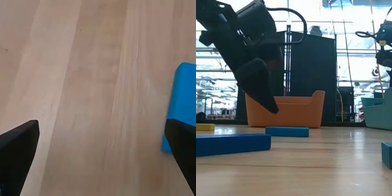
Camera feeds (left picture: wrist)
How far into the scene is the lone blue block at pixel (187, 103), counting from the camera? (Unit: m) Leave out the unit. 0.142
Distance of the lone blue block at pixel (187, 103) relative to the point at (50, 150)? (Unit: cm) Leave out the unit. 11.6
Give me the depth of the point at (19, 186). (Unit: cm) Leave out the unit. 8.1
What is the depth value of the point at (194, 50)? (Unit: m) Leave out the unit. 0.171
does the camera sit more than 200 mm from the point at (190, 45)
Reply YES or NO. NO
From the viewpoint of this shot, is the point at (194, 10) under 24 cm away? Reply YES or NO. YES
